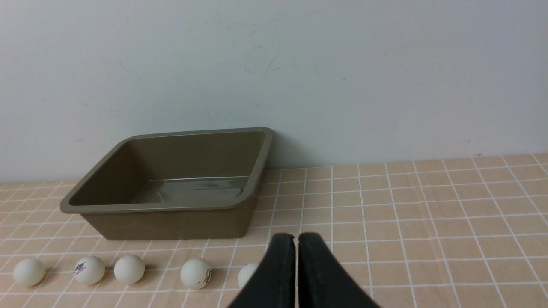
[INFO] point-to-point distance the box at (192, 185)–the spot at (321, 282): 67.9 cm
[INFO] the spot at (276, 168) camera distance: 74.9 cm
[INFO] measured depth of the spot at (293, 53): 62.4 cm
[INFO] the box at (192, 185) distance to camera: 74.0 cm
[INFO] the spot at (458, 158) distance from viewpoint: 68.0 cm
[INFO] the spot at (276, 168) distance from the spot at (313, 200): 13.3 cm
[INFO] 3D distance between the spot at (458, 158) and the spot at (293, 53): 33.9 cm
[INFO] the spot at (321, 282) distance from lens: 8.5 cm
